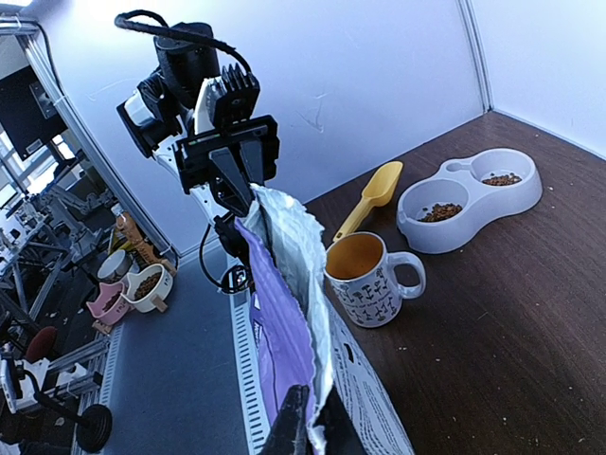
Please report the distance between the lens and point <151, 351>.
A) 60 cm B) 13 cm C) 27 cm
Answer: A
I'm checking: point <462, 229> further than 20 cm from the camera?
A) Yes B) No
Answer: A
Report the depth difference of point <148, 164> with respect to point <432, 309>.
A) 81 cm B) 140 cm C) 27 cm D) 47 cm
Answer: C
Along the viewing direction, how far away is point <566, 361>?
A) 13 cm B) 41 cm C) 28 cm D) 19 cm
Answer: C
